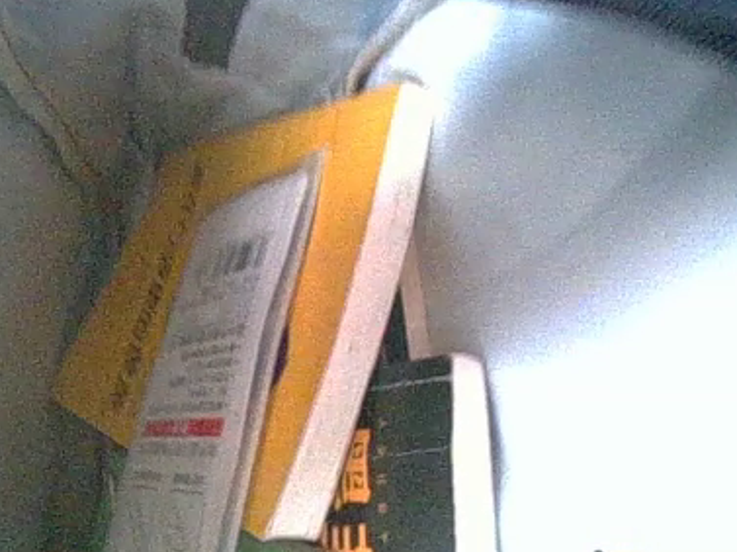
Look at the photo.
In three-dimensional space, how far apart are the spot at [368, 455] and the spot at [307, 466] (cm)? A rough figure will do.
2 cm

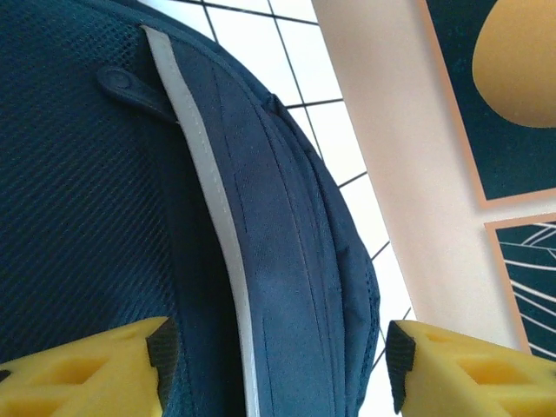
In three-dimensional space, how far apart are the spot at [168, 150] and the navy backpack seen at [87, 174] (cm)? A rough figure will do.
3 cm

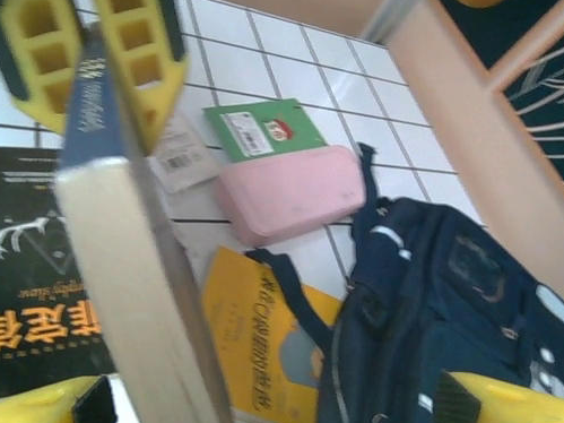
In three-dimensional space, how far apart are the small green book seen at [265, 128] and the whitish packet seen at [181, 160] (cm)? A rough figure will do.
12 cm

